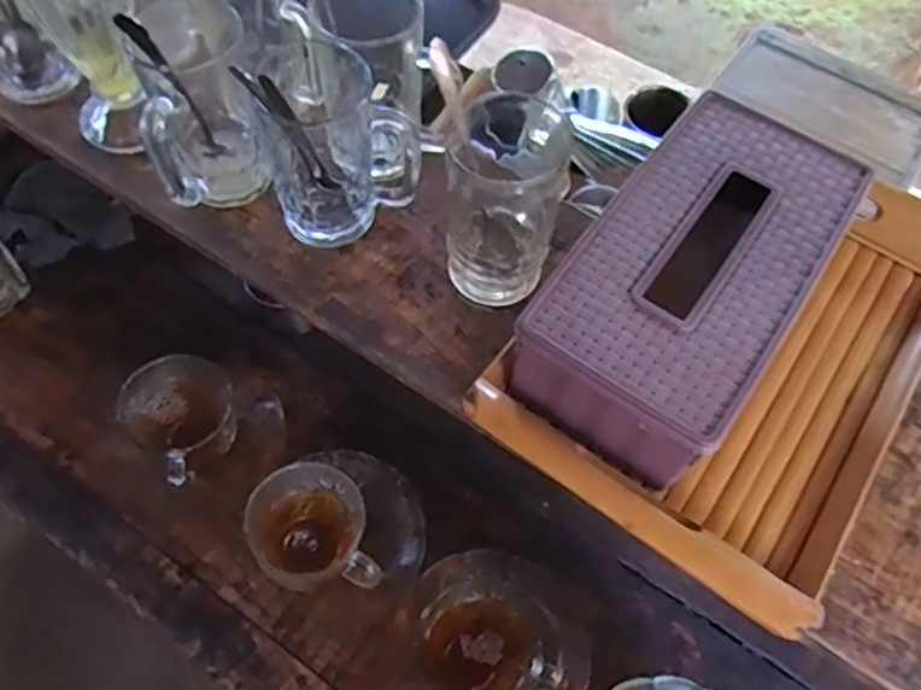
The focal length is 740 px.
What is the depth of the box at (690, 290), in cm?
46.6
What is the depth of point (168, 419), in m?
0.546
